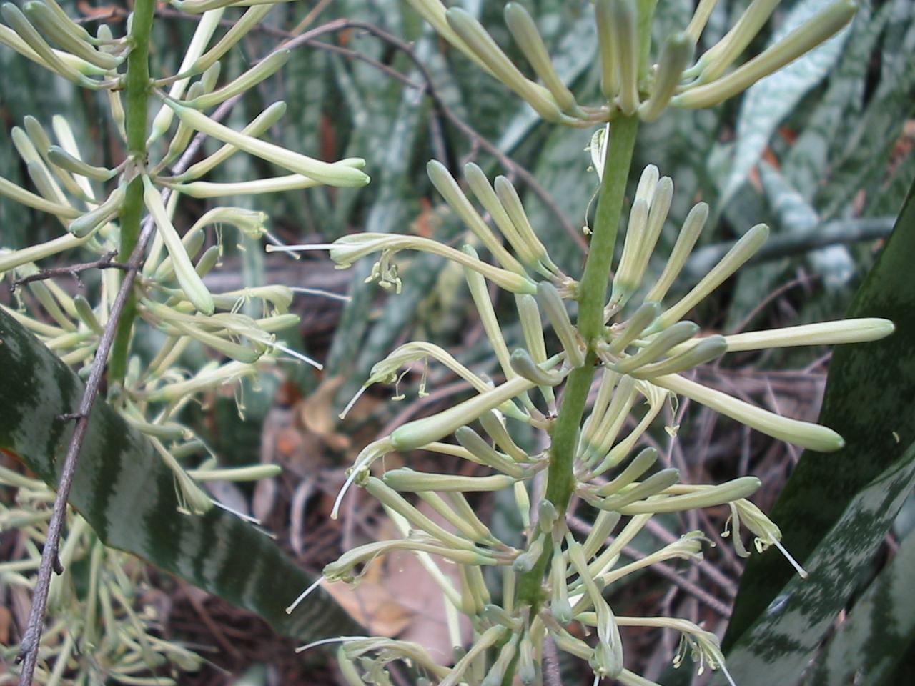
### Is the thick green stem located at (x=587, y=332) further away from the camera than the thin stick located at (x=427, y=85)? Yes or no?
No.

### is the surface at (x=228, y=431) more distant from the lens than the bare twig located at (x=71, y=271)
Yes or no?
Yes.

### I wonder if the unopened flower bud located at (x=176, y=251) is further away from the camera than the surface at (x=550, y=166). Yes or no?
No.

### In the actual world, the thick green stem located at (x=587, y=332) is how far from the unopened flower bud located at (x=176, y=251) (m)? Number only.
0.078

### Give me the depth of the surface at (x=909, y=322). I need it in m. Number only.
0.264

